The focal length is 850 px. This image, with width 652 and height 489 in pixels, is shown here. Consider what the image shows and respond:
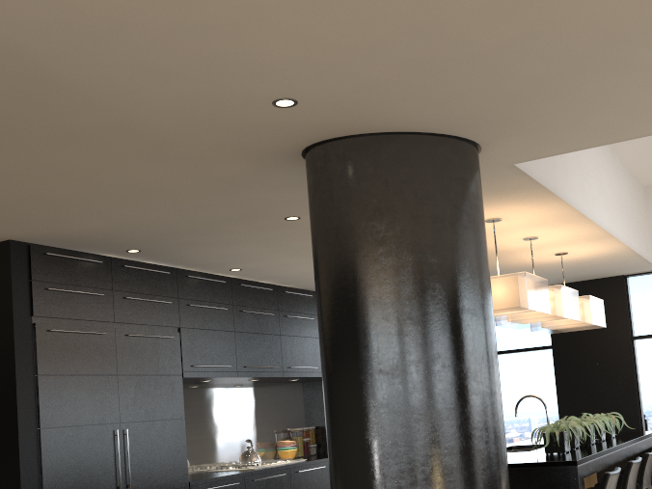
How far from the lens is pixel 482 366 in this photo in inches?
155

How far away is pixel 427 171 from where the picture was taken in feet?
13.2

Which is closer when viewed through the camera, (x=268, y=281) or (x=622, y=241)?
(x=622, y=241)

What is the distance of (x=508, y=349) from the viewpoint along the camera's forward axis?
9910 mm

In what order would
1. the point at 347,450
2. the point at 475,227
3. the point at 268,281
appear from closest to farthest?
1. the point at 347,450
2. the point at 475,227
3. the point at 268,281

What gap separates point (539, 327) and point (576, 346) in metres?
2.34

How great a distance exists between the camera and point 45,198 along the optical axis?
4713 mm

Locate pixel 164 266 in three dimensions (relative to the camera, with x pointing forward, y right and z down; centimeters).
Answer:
(681, -126, 18)

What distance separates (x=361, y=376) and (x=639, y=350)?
631cm

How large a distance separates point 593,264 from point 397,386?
205 inches

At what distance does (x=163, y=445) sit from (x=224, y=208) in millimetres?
2189

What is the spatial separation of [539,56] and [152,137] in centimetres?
170

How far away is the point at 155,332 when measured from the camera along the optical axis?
6.55 meters

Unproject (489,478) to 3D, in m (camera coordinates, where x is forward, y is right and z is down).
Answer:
(3.82, 0.76, 1.08)

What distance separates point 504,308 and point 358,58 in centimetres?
286

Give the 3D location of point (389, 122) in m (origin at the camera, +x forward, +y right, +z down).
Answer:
(3.87, 0.28, -0.54)

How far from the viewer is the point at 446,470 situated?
3728 millimetres

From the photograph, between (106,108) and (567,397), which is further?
(567,397)

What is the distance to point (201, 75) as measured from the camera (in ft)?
10.7

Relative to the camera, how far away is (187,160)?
4.23 m

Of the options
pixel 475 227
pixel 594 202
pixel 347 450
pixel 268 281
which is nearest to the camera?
pixel 347 450

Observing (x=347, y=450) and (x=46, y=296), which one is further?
(x=46, y=296)

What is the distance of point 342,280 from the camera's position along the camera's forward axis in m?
3.93
